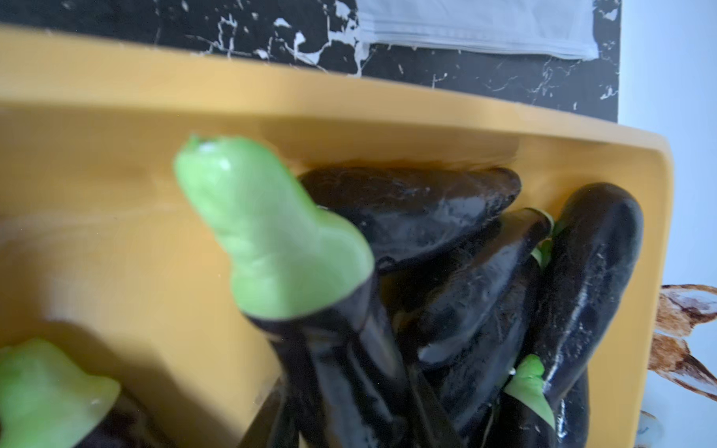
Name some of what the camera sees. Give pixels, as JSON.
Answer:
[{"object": "black eggplant", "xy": [273, 241]}]

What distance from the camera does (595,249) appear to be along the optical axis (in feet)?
0.455

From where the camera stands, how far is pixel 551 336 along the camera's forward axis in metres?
0.136

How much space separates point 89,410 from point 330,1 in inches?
6.25

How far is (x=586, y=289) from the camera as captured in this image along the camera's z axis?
136 mm

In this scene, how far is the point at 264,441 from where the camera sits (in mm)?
62

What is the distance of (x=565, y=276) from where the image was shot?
5.53 inches

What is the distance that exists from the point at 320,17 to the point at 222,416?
16.2cm

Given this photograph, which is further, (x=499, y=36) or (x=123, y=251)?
(x=499, y=36)

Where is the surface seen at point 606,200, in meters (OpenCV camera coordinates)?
(0.134, -0.012, 0.145)

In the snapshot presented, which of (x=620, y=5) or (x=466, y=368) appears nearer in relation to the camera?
(x=466, y=368)

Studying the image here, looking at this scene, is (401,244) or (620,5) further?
(620,5)

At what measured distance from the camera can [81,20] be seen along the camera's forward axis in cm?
8.1

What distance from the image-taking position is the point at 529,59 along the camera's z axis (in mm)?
196

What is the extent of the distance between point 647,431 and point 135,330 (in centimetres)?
65.4

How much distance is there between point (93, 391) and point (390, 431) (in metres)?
0.083

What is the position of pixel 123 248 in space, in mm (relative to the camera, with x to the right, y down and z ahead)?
(-75, 7, 84)

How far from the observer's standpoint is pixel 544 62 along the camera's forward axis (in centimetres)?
20.6
